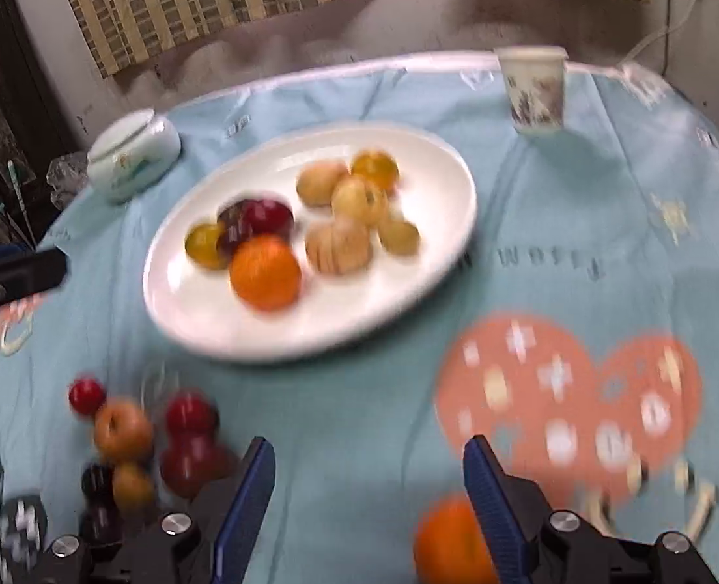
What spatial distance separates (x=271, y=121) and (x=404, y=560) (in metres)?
0.49

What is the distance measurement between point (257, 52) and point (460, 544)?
1.22m

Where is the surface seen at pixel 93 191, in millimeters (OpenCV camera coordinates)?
(-406, -168, 504)

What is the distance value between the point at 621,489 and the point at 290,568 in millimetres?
167

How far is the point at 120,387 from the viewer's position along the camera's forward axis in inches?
9.86

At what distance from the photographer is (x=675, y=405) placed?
0.16 metres

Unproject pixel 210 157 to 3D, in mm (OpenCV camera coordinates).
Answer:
(-182, -170, 453)

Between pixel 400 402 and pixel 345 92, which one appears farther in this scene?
pixel 345 92

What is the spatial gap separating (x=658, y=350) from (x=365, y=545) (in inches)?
7.54

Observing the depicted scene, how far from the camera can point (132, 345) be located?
278 mm

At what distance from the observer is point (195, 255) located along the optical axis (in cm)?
28.1

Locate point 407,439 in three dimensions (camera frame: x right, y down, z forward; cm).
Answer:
(2.4, 7.3, 18.9)

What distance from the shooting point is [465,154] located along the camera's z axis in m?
0.34

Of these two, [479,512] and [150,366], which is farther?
[150,366]

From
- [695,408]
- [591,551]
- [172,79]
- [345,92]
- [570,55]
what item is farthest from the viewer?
[172,79]

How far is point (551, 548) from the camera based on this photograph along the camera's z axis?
0.206 ft

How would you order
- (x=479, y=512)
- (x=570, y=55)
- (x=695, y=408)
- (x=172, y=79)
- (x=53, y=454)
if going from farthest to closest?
(x=172, y=79), (x=570, y=55), (x=53, y=454), (x=695, y=408), (x=479, y=512)

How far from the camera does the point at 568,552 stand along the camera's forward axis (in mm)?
57

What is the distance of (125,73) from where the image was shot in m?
1.07

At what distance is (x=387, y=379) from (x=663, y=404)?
0.511ft

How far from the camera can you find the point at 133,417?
209 millimetres

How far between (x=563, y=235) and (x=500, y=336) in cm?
10.0

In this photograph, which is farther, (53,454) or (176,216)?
(176,216)
